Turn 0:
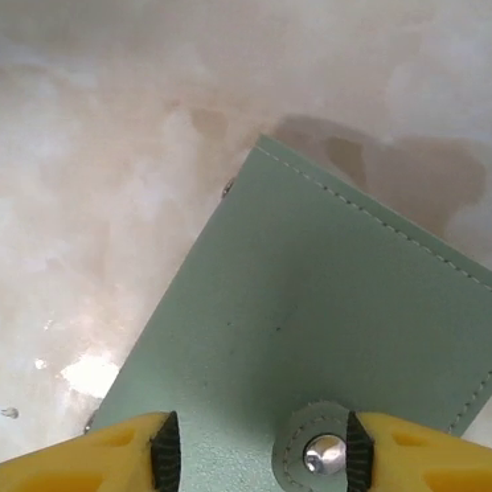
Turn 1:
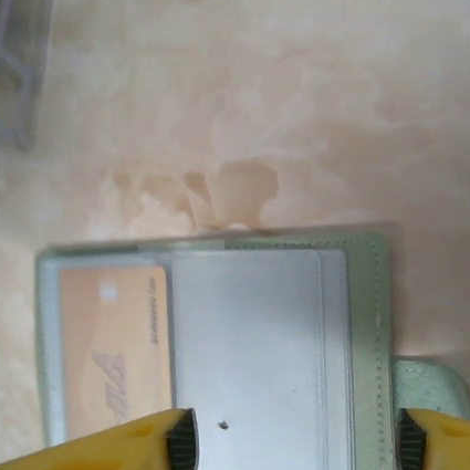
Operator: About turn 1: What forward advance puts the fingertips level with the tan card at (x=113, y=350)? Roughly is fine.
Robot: about 7 cm
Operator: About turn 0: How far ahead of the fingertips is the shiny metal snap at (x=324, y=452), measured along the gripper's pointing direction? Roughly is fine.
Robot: about 1 cm
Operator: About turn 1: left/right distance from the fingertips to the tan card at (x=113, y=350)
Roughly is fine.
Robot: left by 7 cm
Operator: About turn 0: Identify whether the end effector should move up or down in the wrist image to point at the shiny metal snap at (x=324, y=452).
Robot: down
